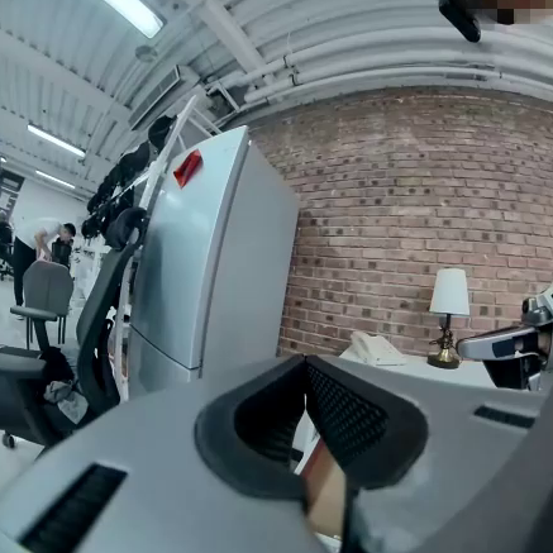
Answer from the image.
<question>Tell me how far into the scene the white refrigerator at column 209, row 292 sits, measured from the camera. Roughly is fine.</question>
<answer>The distance between the camera and the white refrigerator at column 209, row 292 comes out to 55 cm.</answer>
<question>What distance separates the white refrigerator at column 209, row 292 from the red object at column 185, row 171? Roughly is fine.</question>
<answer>From the white refrigerator at column 209, row 292 to the red object at column 185, row 171 it is 50 cm.</answer>
